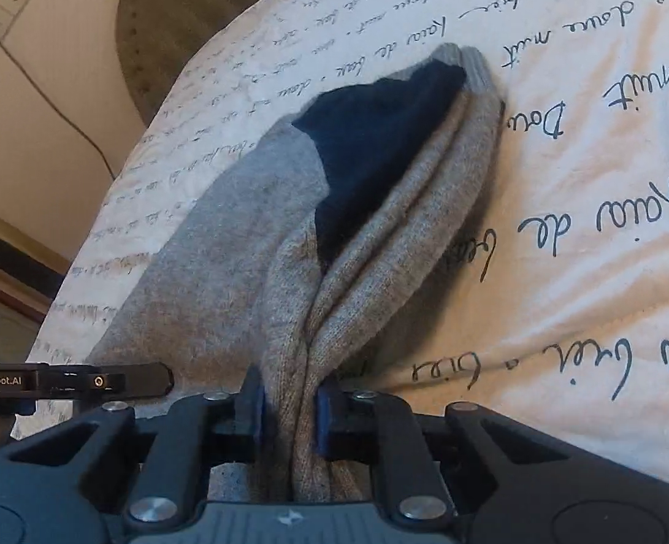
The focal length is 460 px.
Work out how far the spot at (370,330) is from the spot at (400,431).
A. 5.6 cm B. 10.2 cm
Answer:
A. 5.6 cm
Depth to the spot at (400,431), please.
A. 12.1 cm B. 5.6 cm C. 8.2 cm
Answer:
C. 8.2 cm
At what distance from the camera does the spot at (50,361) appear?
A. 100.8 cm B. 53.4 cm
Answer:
B. 53.4 cm
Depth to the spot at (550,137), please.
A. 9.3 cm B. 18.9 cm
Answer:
B. 18.9 cm
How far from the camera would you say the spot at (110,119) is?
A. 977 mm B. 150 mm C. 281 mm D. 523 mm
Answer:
A. 977 mm
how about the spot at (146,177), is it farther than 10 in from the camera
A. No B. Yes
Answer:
B. Yes
